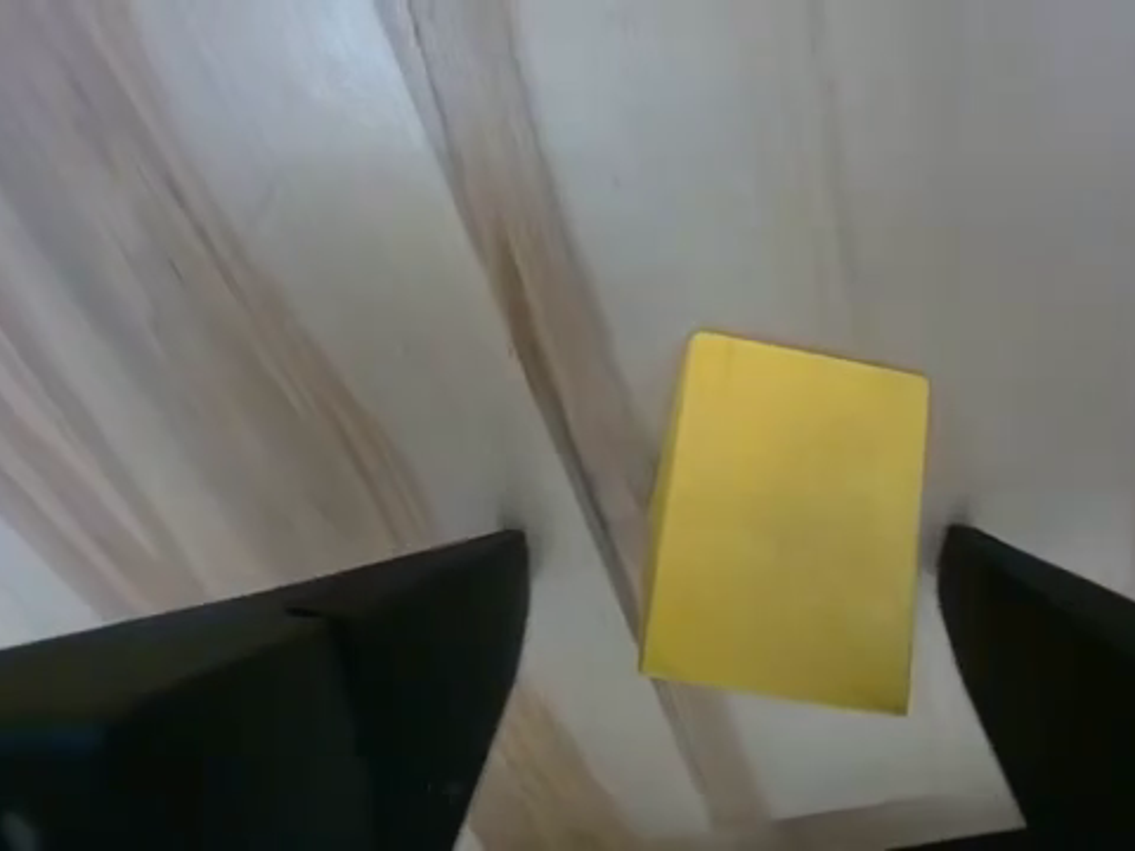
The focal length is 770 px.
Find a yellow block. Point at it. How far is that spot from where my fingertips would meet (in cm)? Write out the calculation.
Where the fingertips would meet: at (736, 567), depth ≈ 11.0 cm
Yellow block: at (786, 507), depth ≈ 9.1 cm
Ahead = object depth - fingertip depth = 9.1 - 11.0 = -1.9 cm
Right of the fingertips ≈ 0.4 cm
Down from the fingertips ≈ -1.0 cm
Total distance = sqrt(ahead^2 + right^2 + down^2) = sqrt((-1.9)^2 + 0.4^2 + (-1.0)^2) = 2.2 cm
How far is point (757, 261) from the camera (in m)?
0.09
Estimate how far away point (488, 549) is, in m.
0.10
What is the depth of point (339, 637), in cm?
6.4
